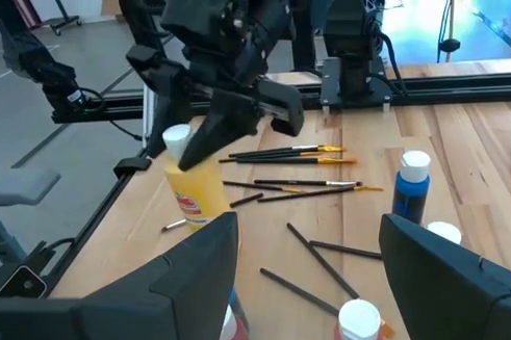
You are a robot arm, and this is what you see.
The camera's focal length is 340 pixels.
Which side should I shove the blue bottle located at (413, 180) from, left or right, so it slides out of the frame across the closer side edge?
Left
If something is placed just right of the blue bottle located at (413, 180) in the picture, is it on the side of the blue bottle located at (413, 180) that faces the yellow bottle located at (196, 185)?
No
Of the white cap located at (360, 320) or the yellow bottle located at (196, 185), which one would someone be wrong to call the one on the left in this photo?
The white cap
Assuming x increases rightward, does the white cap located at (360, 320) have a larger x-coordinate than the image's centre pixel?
Yes
